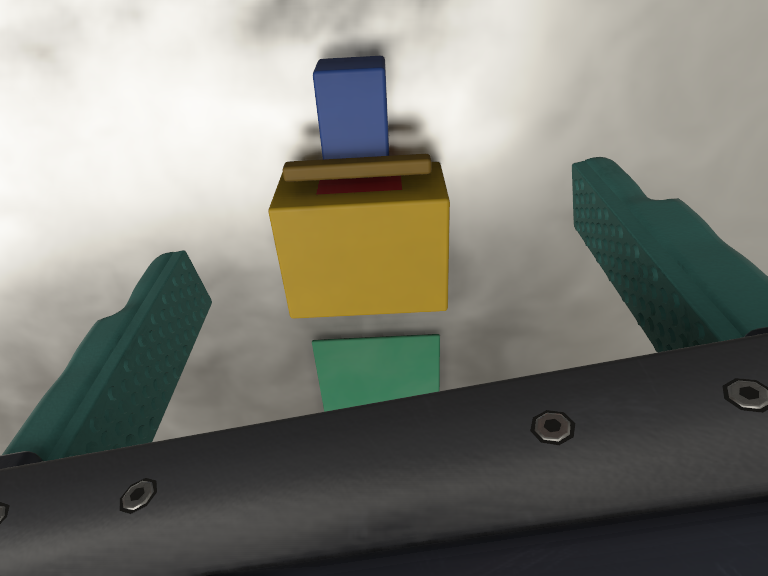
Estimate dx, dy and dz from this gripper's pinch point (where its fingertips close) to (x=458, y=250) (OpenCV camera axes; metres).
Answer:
(0.049, -0.009, 0.178)

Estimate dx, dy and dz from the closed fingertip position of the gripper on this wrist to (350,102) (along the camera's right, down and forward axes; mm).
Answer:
(-14, -73, 97)

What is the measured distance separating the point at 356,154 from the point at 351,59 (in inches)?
1.79

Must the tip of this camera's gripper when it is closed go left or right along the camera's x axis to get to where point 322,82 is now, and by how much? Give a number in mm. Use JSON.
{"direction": "left", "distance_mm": 27}

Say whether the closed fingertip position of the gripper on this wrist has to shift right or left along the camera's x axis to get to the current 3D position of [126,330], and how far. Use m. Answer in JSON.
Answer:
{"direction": "left", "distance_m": 0.059}

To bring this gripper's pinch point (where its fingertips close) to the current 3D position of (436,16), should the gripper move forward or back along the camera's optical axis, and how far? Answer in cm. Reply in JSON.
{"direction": "forward", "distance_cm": 10.1}

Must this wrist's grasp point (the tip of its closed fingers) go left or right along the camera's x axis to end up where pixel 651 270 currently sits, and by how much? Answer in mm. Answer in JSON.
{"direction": "right", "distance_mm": 52}

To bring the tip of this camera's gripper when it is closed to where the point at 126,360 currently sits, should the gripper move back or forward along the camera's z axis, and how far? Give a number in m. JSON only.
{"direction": "back", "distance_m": 0.037}

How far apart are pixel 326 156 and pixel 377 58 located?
53 millimetres

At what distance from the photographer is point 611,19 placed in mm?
254

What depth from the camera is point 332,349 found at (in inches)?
14.53

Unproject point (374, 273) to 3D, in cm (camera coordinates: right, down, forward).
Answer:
(-0.5, -0.8, 27.9)

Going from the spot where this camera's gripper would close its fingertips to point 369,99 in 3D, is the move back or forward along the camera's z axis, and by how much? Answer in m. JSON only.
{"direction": "forward", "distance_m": 0.096}

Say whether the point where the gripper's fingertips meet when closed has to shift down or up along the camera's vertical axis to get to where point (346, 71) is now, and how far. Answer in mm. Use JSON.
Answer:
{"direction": "up", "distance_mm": 85}

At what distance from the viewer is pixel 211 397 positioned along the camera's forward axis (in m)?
0.406

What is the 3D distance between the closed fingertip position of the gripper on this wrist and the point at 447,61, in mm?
154

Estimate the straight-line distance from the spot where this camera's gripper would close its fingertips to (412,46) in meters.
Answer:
0.152

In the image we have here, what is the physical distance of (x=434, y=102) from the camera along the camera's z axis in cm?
27.6

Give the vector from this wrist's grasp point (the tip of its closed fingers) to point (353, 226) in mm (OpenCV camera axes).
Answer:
(-14, -16, 111)

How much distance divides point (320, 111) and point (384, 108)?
0.031m
